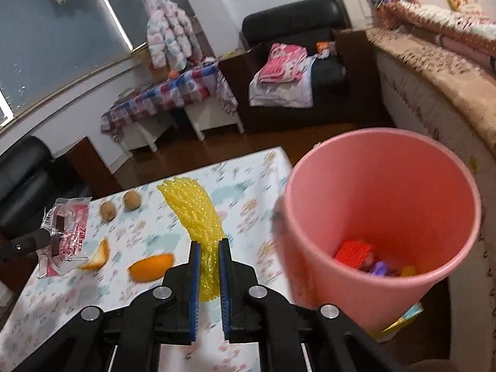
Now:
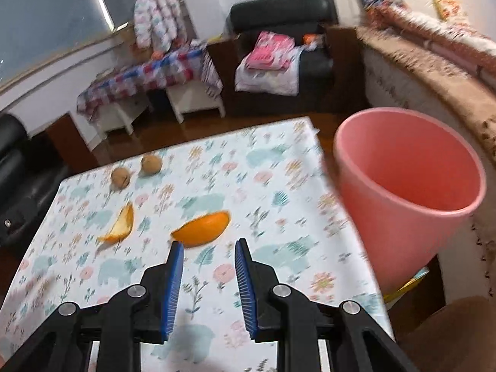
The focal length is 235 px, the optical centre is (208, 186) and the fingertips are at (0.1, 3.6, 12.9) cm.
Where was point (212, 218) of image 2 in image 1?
[160, 259]
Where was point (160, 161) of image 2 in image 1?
[140, 197]
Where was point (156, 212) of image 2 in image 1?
[127, 246]
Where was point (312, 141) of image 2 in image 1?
[278, 176]
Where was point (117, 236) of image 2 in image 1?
[95, 265]
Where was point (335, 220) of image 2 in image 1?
[266, 273]
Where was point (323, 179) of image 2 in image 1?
[271, 222]
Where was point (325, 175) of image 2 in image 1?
[274, 218]
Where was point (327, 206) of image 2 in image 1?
[264, 255]
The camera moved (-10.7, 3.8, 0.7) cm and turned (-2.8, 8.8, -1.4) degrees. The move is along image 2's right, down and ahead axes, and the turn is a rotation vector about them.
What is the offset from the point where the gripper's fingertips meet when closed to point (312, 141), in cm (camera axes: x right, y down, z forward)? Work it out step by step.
Same point in image 1: (278, 176)
Lens distortion: too large to triangulate
Depth ≈ 31.5 cm
Right of the camera ≈ 15.2 cm
Down from the camera ≈ -6.6 cm
From the fingertips = (right, down, depth) - fingertips = (15.2, -6.6, 31.5) - (0.1, 3.6, 12.9) = (15.1, -10.2, 18.6) cm
Between the fingers? no
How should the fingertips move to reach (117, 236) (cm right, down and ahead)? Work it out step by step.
Same point in image 1: (95, 265)
Lens distortion: too large to triangulate
Depth ≈ 28.6 cm
Right of the camera ≈ -11.9 cm
Down from the camera ≈ 6.5 cm
From the fingertips = (right, down, depth) - fingertips = (-11.9, 6.5, 28.6) - (0.1, 3.6, 12.9) = (-12.0, 2.9, 15.7) cm
Between the fingers? no
